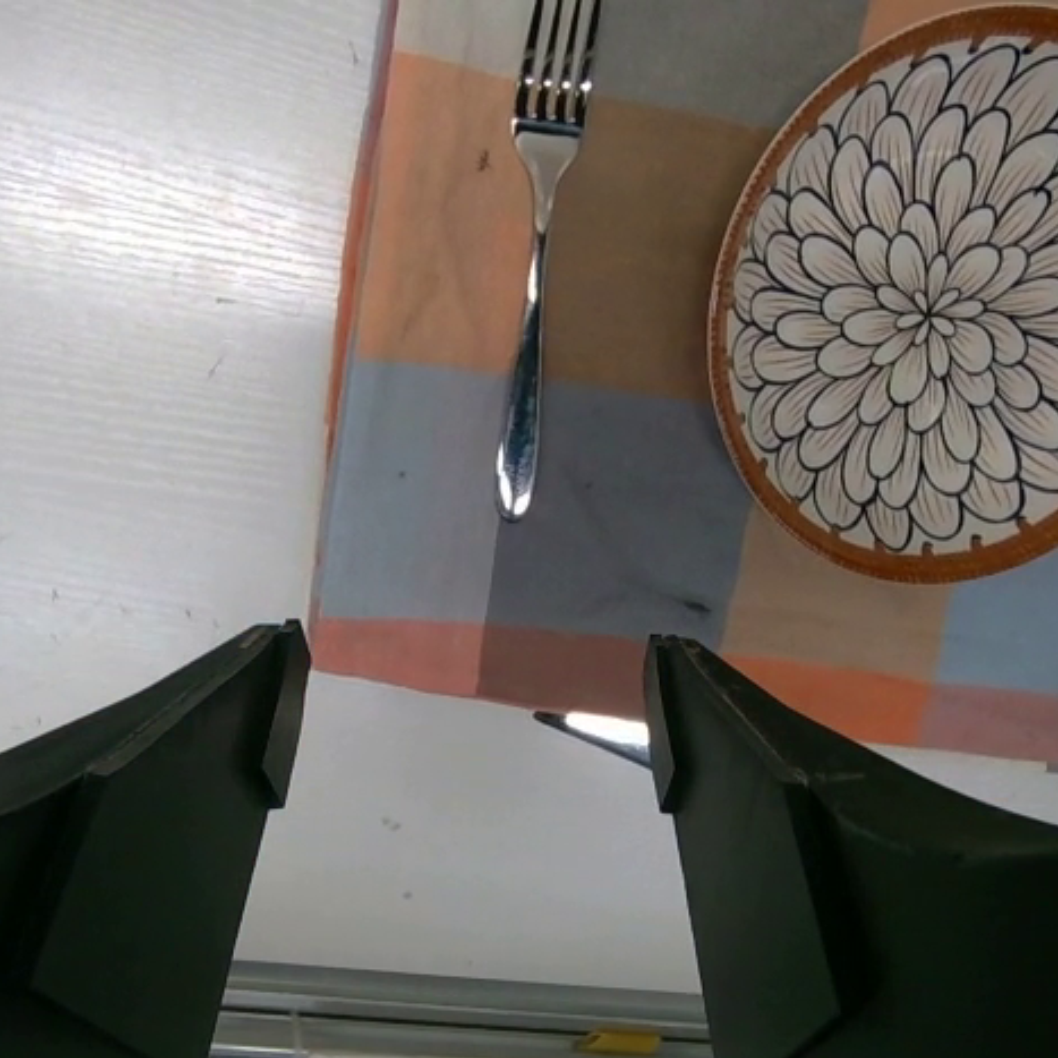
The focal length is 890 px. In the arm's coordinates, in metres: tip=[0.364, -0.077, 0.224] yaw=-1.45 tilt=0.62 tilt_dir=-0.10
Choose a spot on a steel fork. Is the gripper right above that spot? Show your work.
Steel fork: pixel (533, 272)
Going straight down, the gripper lands at: (412, 451)
Offset right in the picture: about 0.046 m
Offset up in the picture: about 0.066 m
Picture right, in the arm's axes = (cos(yaw), sin(yaw)) = (cos(-1.45), sin(-1.45)) = (0.121, -0.993)
Picture up, in the arm's axes = (-sin(yaw), cos(yaw)) = (0.993, 0.121)
Move = offset right * picture right + offset up * picture up = 0.046 * (0.121, -0.993) + 0.066 * (0.993, 0.121) = (0.071, -0.038) m
Goal = tip + move = (0.364, -0.077) + (0.071, -0.038) = (0.435, -0.115) m
Distance to move = sqrt(0.071^2 + (-0.038)^2) = 0.081 m
Lined up (within 0.02 m)? 0.081 >= 0.02, so no
